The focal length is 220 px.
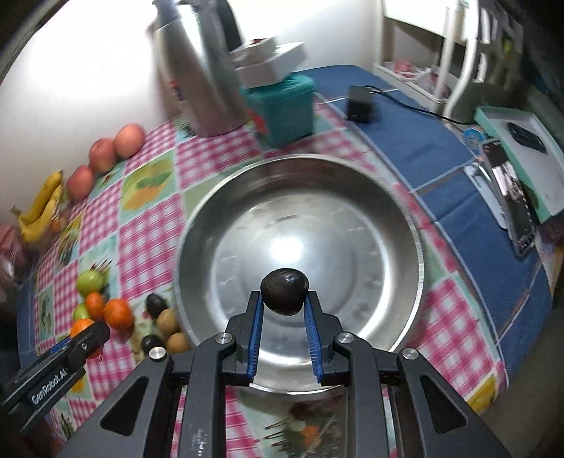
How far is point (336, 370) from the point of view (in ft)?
0.20

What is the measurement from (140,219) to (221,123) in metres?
0.19

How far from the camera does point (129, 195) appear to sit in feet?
0.96

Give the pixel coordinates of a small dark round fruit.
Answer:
[284, 291]

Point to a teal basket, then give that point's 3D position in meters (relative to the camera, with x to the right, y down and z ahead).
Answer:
[282, 106], at (0.001, -0.159, 0.217)

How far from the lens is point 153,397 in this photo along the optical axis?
0.04 metres

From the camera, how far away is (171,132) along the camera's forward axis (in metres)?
0.35

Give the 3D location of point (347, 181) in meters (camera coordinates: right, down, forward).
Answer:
(0.070, -0.064, 0.217)

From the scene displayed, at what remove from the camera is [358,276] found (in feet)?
0.64

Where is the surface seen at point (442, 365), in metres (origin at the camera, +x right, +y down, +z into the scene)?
(0.150, 0.114, 0.135)

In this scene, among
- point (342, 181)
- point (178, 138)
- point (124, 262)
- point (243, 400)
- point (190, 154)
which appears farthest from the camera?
point (178, 138)

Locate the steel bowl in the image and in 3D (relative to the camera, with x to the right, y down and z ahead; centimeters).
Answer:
(246,218), at (-3.8, -2.6, 23.7)

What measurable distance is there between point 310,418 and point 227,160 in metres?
0.32

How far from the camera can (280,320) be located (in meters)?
0.19

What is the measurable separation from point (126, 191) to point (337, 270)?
1.161 feet

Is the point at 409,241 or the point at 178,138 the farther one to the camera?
the point at 178,138

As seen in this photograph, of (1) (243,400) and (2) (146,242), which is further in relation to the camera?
(2) (146,242)

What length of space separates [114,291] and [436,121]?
59.2cm

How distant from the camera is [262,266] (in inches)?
8.41

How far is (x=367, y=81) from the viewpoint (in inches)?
13.71
